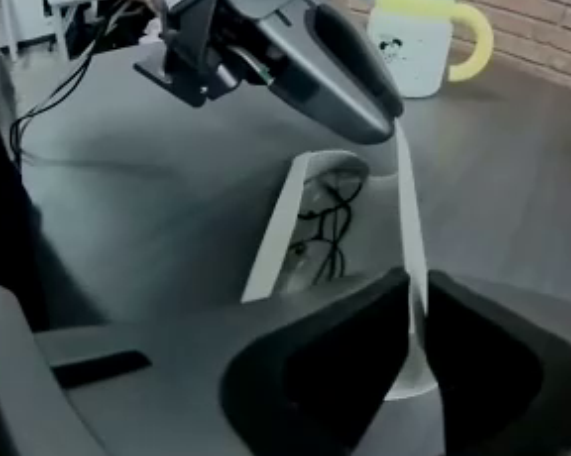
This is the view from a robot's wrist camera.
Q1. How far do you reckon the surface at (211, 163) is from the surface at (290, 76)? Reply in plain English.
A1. They're about 13.3 centimeters apart.

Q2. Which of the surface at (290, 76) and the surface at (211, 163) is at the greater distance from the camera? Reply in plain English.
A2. Probably the surface at (211, 163).

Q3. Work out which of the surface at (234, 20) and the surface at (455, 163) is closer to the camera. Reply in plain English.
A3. The surface at (234, 20) is closest.

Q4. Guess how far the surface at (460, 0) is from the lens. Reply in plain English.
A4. Depth: 55.5 centimeters.

